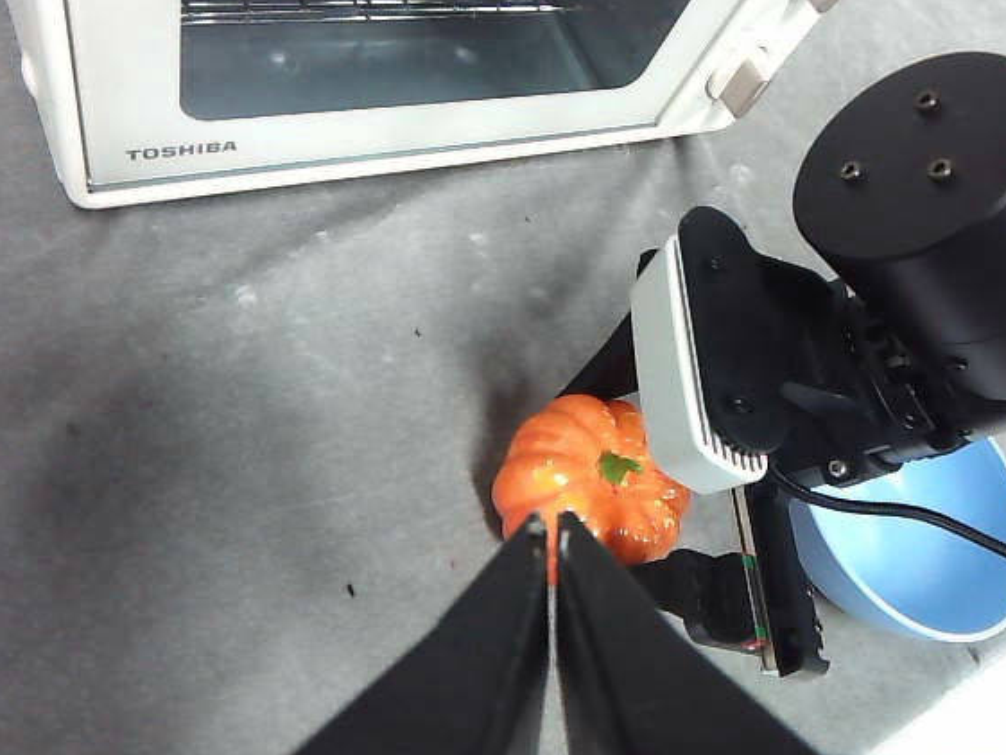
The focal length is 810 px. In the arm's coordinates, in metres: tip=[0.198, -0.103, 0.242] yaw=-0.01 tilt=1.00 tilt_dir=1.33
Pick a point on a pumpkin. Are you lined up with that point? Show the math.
Pumpkin: pixel (576, 472)
Going straight down, the gripper lands at: (356, 752)
Gap right in the image ≈ 0.063 m
Gap up in the image ≈ 0.091 m
Image right, in the arm's axes = (cos(yaw), sin(yaw)) = (cos(-0.01), sin(-0.01)) = (1.000, -0.010)
Image up, in the arm's axes = (-sin(yaw), cos(yaw)) = (0.010, 1.000)
Move = gap right × image right + gap up × image up = 0.063 × (1.000, -0.010) + 0.091 × (0.010, 1.000) = (0.064, 0.090) m
Goal = tip + move = (0.198, -0.103) + (0.064, 0.090) = (0.262, -0.013) m
Distance to move = √(0.064² + 0.090²) = 0.110 m
Lined up (within 0.02 m)? 0.110 ≥ 0.02, so no
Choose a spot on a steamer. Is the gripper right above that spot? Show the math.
Steamer: pixel (327, 149)
Going straight down, the gripper lands at: (356, 752)
Gap right in the image ≈ -0.051 m
Gap up in the image ≈ 0.230 m
Image right, in the arm's axes = (cos(yaw), sin(yaw)) = (cos(-0.01), sin(-0.01)) = (1.000, -0.010)
Image up, in the arm's axes = (-sin(yaw), cos(yaw)) = (0.010, 1.000)
Move = gap right × image right + gap up × image up = -0.051 × (1.000, -0.010) + 0.230 × (0.010, 1.000) = (-0.049, 0.231) m
Goal = tip + move = (0.198, -0.103) + (-0.049, 0.231) = (0.149, 0.128) m
Distance to move = √((-0.049)² + 0.231²) = 0.236 m
Lined up (within 0.02 m)? 0.236 ≥ 0.02, so no
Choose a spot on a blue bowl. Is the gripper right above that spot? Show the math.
Blue bowl: pixel (935, 546)
Going straight down, the gripper lands at: (356, 752)
Gap right in the image ≈ 0.281 m
Gap up in the image ≈ 0.105 m
Image right, in the arm's axes = (cos(yaw), sin(yaw)) = (cos(-0.01), sin(-0.01)) = (1.000, -0.010)
Image up, in the arm's axes = (-sin(yaw), cos(yaw)) = (0.010, 1.000)
Move = gap right × image right + gap up × image up = 0.281 × (1.000, -0.010) + 0.105 × (0.010, 1.000) = (0.282, 0.102) m
Goal = tip + move = (0.198, -0.103) + (0.282, 0.102) = (0.480, -0.001) m
Distance to move = √(0.282² + 0.102²) = 0.300 m
Lined up (within 0.02 m)? 0.300 ≥ 0.02, so no
